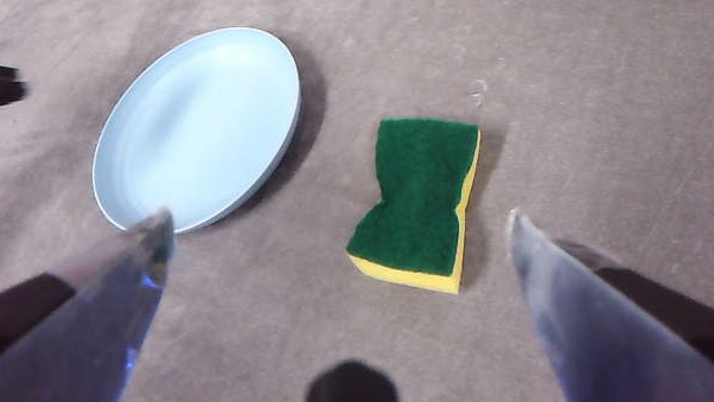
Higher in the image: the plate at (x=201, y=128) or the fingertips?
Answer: The plate at (x=201, y=128).
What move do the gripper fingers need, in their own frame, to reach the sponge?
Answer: Right 4 cm, down 11 cm, forward 15 cm.
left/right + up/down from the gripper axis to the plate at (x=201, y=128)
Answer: Left 13 cm, down 10 cm.
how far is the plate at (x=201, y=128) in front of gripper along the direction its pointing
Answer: 32 cm.
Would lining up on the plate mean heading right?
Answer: No.
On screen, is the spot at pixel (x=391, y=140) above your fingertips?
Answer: Yes.
